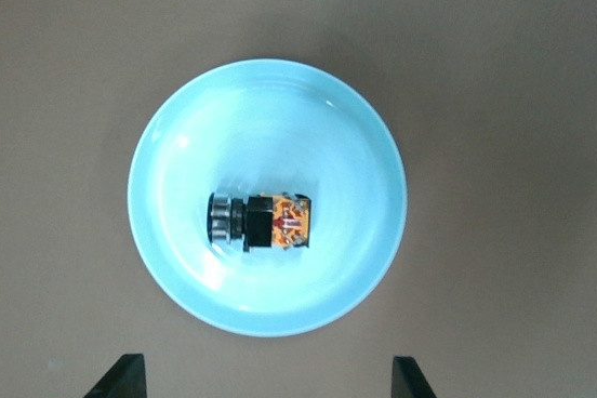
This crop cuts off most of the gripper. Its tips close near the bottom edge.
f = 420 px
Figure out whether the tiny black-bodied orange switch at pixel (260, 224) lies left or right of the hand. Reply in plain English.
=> The side of the gripper that the tiny black-bodied orange switch at pixel (260, 224) is on is the left.
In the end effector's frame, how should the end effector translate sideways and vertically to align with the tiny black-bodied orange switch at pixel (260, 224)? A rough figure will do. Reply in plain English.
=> Aligning the claw with the tiny black-bodied orange switch at pixel (260, 224) in the gripper frame takes 0.01 meters left and 0.05 meters up.
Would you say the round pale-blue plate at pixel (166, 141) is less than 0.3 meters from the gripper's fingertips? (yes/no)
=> Yes
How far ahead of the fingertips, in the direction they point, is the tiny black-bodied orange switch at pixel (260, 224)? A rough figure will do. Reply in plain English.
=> Only counting the approach direction, the tiny black-bodied orange switch at pixel (260, 224) is forward of the fingertip plane by 0.11 meters.
